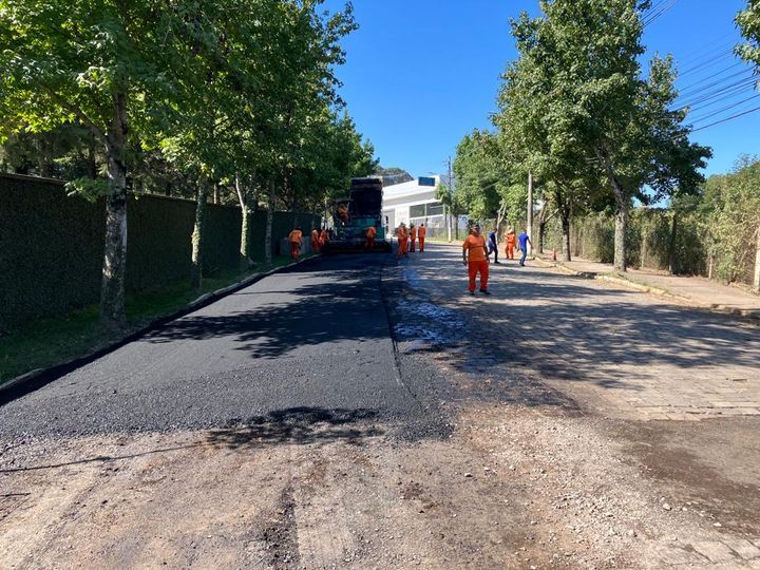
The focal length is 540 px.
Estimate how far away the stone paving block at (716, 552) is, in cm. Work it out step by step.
Endpoints: (691, 544), (735, 557)
True size ≈ 24.2 cm
Size in pixels = √((735 - 691)² + (557 - 544)²) = 46 px
Distance = focal length × true size / size in pixels = 540 × 24.2 / 46 = 284.1 cm
